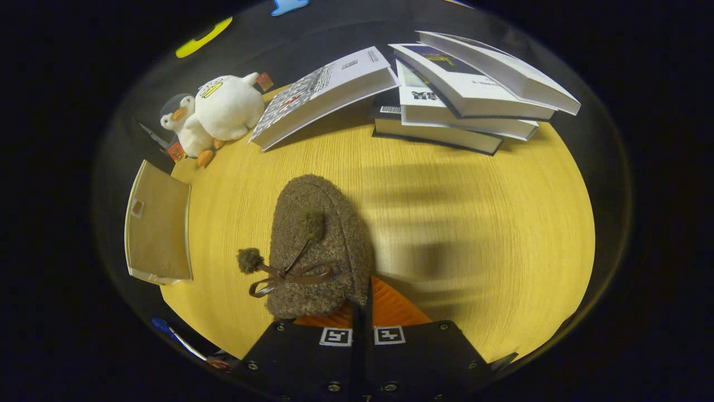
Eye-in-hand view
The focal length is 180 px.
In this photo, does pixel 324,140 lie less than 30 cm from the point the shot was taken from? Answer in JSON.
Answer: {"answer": true}
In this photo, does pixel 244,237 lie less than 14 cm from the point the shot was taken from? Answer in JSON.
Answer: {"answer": false}
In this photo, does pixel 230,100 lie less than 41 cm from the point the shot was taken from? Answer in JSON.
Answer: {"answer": true}
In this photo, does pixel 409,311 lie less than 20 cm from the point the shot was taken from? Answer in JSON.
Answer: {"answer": true}
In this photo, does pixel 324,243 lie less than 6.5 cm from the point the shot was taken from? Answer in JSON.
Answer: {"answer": false}
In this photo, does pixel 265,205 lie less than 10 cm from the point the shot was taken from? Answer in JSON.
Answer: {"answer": false}
